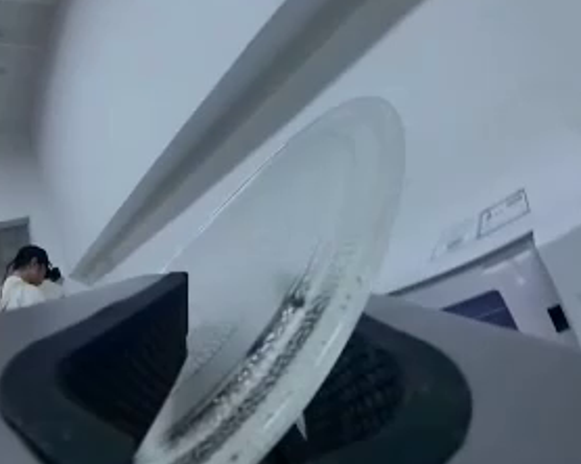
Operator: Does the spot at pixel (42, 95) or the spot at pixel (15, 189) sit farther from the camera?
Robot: spot at pixel (15, 189)
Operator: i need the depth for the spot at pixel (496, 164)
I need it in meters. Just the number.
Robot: 0.57
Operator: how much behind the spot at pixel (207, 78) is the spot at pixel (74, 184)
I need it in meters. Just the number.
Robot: 0.97
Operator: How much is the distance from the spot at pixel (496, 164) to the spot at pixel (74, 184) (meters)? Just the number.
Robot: 2.11
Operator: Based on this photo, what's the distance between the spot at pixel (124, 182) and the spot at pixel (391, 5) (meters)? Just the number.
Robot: 1.20
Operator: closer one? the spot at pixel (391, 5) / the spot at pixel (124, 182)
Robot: spot at pixel (391, 5)
